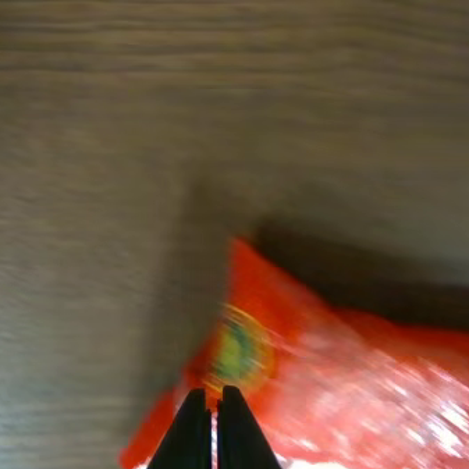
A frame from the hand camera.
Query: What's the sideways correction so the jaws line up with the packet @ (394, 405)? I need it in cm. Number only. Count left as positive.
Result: -6.4
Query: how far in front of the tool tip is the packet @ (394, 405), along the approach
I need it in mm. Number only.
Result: 50
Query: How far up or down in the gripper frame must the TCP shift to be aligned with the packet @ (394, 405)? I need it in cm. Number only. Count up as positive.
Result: -4.8
